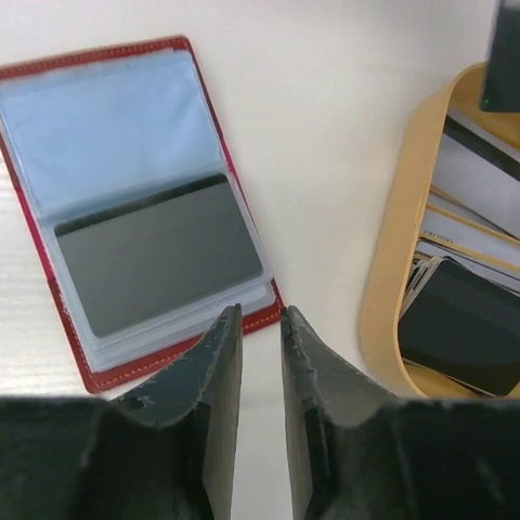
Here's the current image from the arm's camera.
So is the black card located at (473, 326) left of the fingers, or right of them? right
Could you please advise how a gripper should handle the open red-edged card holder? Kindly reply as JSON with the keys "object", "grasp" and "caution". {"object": "open red-edged card holder", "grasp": "pinch the stitched cover gently along an outer edge", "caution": "avoid pulling on the clear plastic sleeves, and keep it level so that no card slides out"}
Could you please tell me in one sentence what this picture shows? The picture shows a dark two-fingered gripper above a pale surface, with an open red-edged card holder on the left and a tan container of cards on the right.
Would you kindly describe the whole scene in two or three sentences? An open card holder with red stitched edges and clear plastic sleeves lies on a pale surface, with a dark card in one of its sleeves. To the right is a tan container with rounded corners, holding several dark and light cards or card-like items. Two dark gripper fingers reach in from the bottom, and part of another dark object shows at the top right.
